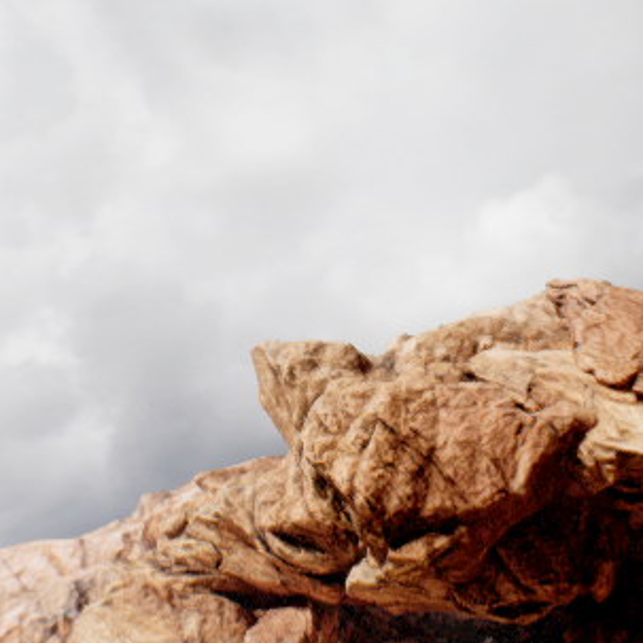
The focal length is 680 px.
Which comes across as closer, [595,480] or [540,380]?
[595,480]

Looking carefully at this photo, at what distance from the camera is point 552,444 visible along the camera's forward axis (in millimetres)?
61279

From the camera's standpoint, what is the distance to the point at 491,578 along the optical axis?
6822cm

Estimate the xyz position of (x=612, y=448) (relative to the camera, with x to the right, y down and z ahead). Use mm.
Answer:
(26409, 11013, 63933)

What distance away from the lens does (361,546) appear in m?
80.9

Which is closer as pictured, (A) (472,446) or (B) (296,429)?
(A) (472,446)

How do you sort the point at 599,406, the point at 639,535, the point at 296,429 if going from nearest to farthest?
the point at 599,406 → the point at 296,429 → the point at 639,535

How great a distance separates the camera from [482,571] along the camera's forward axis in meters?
68.5

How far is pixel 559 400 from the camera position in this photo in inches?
2637

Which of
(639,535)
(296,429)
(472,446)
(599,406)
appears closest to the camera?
(472,446)

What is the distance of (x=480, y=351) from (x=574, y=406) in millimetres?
12316

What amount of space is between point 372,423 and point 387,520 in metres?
8.41

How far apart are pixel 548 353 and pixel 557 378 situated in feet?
21.2

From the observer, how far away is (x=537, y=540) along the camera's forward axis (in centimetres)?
6654

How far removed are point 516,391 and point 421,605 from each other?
3239 centimetres

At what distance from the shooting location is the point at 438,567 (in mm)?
64640

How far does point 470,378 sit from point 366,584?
28265mm

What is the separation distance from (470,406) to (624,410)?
15588 millimetres

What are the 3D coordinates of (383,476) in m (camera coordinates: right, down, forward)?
(5.33, 12.91, 60.80)

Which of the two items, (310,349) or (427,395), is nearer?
(427,395)

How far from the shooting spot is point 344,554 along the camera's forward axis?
82.3 meters

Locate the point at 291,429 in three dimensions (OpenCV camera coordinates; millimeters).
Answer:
(-3352, 11622, 78600)

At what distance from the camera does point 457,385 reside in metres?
64.7
